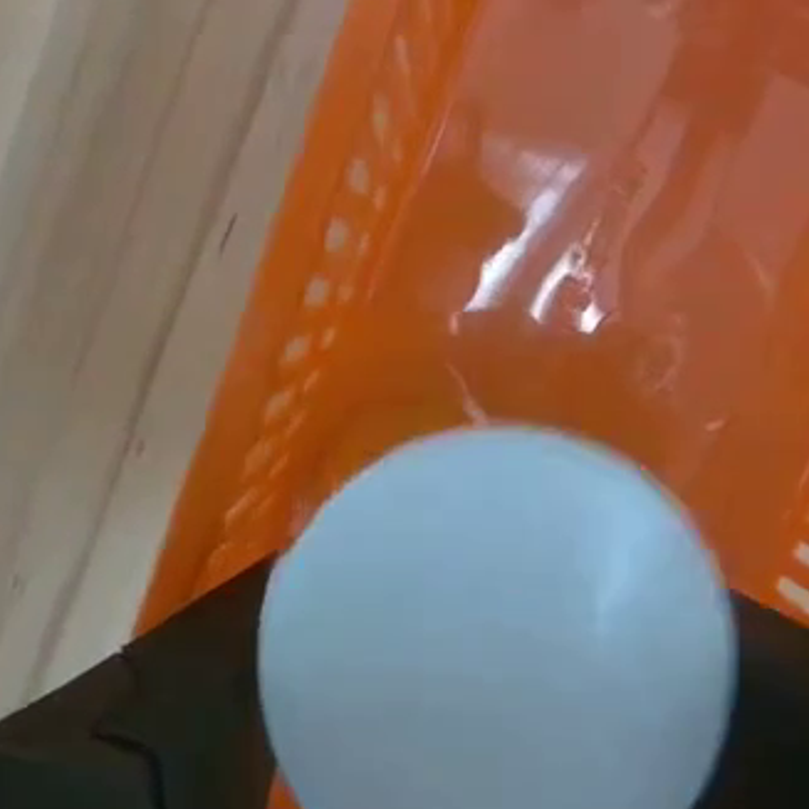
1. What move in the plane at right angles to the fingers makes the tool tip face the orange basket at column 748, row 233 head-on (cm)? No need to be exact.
Right by 5 centimetres, up by 4 centimetres.
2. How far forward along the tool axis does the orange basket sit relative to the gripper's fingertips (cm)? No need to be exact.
4 centimetres.
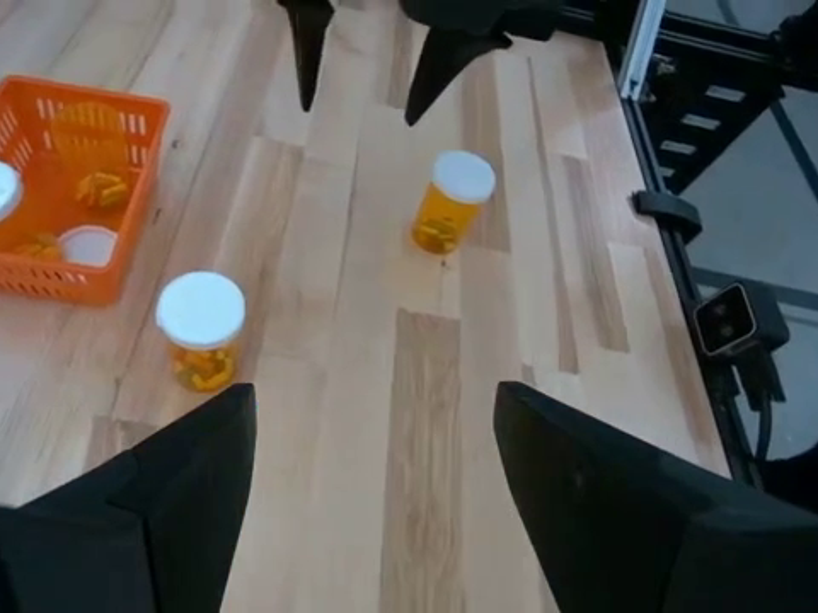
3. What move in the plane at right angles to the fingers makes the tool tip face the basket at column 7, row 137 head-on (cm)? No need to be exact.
Left by 23 centimetres, up by 4 centimetres.
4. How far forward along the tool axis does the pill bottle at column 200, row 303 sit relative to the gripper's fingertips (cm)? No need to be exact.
18 centimetres.
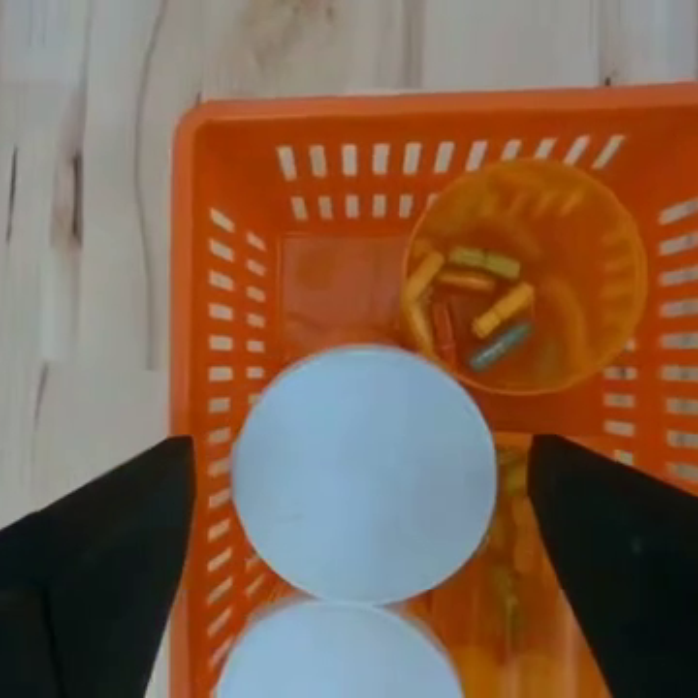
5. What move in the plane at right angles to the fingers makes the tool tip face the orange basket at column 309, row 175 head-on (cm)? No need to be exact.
Left by 1 centimetre, up by 4 centimetres.
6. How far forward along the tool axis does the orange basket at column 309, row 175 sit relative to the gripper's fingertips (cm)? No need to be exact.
5 centimetres.
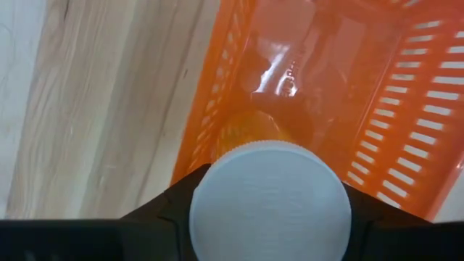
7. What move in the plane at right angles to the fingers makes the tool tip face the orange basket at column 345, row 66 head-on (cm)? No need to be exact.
Right by 6 centimetres, up by 4 centimetres.
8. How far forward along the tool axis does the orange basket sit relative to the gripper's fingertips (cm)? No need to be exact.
5 centimetres.
